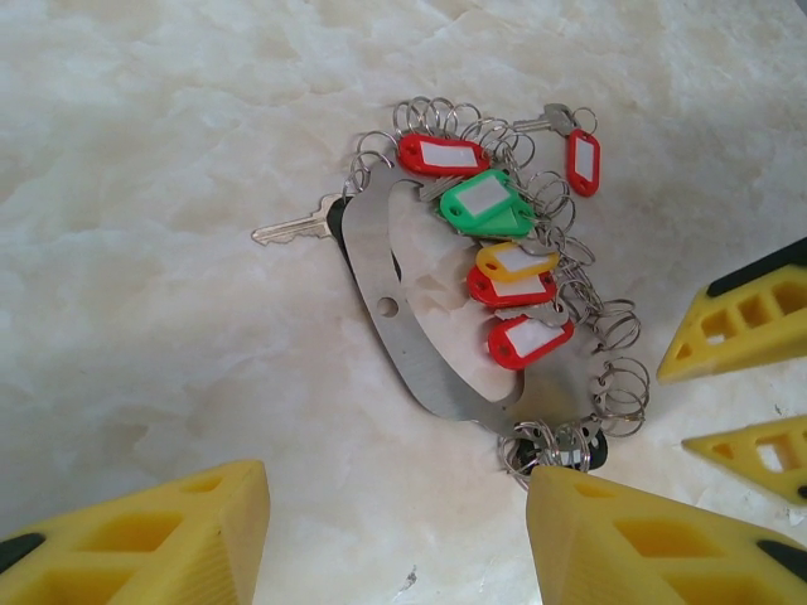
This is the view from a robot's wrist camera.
Dragging a cursor across the photo from the right edge to the left edge, which would it pass first, the red tag seen at x=581, y=148 or the red-tagged key seen at x=433, y=156?
a: the red-tagged key
b: the red tag
Answer: b
Suppose the picture is spun 180°: on which side of the red-tagged key seen at x=433, y=156 does the red tag seen at x=581, y=148 land, left or right?
a: left
b: right
Answer: a
